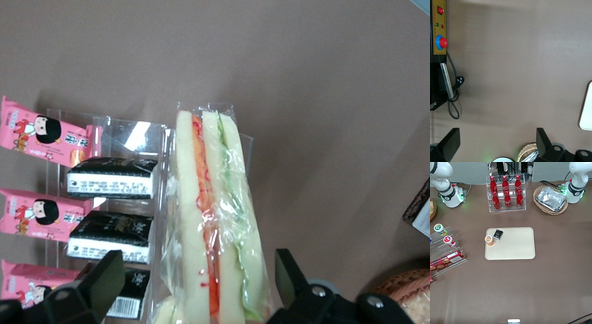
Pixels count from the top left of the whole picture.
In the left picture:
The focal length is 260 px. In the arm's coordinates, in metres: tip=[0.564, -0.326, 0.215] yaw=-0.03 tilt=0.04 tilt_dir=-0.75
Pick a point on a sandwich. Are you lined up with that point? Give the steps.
Sandwich: at (207, 222)
Going straight down, the gripper lands at: (201, 251)
Gap right in the image ≈ 0.004 m
Gap up in the image ≈ 0.019 m
Image right, in the arm's axes = (cos(yaw), sin(yaw)) = (cos(-0.03), sin(-0.03)) = (1.000, -0.030)
Image up, in the arm's axes = (-sin(yaw), cos(yaw)) = (0.030, 1.000)
Move = gap right · image right + gap up · image up = 0.004 · (1.000, -0.030) + 0.019 · (0.030, 1.000) = (0.005, 0.019) m
Target = tip + move = (0.564, -0.326) + (0.005, 0.019) = (0.569, -0.307) m
Length of the move = √(0.005² + 0.019²) = 0.01965 m
Lined up (within 0.02 m)? 0.01965 < 0.02, so yes
